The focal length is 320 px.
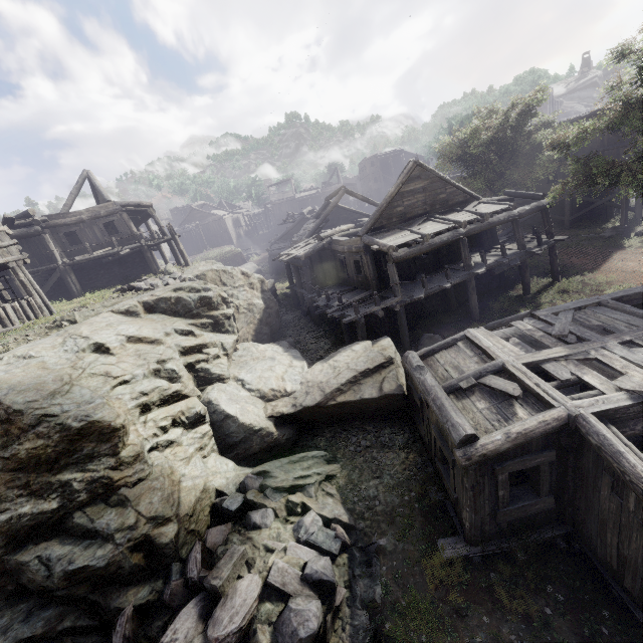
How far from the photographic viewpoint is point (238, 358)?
16078 millimetres

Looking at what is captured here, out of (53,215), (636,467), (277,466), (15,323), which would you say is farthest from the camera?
(53,215)

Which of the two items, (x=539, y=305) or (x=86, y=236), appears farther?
(x=86, y=236)

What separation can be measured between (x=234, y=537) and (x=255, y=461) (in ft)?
10.1

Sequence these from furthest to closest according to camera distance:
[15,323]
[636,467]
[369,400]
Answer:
1. [15,323]
2. [369,400]
3. [636,467]

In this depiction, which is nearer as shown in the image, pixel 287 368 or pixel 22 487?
pixel 22 487

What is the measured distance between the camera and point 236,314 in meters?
18.3

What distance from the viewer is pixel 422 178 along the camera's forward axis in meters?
18.1

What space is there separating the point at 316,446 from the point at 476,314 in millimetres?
11810

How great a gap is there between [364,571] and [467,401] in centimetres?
482

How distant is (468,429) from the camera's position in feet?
23.0

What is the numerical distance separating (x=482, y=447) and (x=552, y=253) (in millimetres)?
18052

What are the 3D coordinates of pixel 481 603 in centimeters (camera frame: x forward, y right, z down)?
(675, 336, 591)

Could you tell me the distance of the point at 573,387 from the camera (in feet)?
38.2

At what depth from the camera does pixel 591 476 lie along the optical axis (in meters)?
6.50

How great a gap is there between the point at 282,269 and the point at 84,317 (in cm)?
2735

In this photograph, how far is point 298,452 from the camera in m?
11.8

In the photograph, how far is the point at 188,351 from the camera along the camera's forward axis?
12.4 meters

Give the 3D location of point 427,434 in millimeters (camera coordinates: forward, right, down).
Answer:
(9812, 3235, 3450)

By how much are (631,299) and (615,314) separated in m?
1.63

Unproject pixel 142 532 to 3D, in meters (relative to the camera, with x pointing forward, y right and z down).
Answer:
(7.55, -4.21, 4.97)

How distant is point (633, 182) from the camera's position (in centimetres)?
1625
